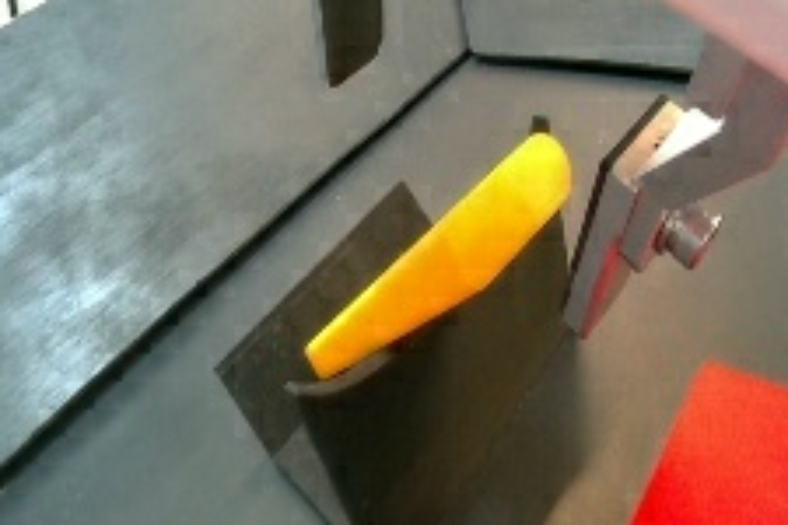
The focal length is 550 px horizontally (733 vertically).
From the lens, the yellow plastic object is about 12.2 cm away.
